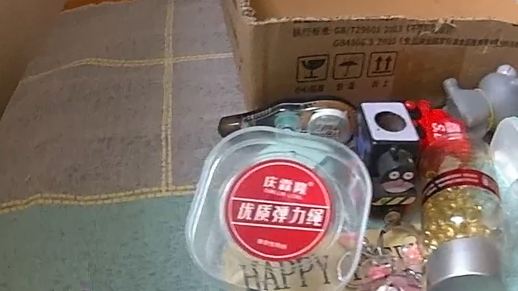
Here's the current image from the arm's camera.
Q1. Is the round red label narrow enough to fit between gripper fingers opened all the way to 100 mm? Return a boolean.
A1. True

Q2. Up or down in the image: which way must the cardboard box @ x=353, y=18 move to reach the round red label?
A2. down

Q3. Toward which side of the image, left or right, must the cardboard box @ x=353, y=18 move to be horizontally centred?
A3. left

